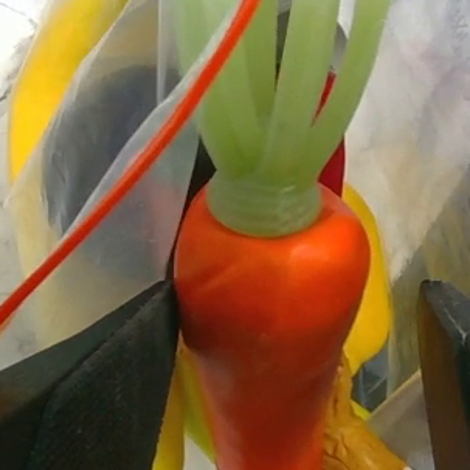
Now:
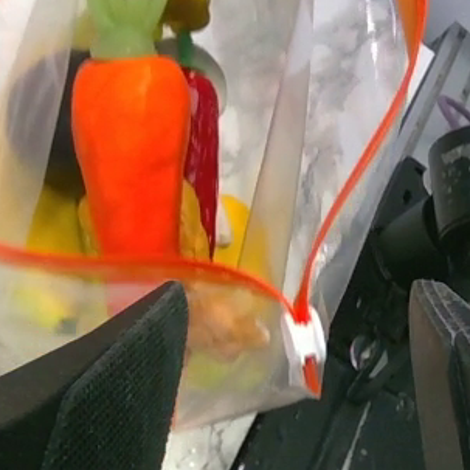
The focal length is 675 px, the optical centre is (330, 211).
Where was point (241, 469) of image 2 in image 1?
hidden
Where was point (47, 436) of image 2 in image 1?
on the gripper
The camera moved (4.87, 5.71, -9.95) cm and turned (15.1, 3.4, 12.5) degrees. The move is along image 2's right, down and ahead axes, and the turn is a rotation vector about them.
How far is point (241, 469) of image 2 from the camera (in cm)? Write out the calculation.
In image 1: hidden, so can't triangulate
Estimated depth ≈ 37.7 cm
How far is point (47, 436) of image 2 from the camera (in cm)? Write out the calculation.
In image 1: it moves with the camera, so can't triangulate
Estimated depth ≈ 7.2 cm
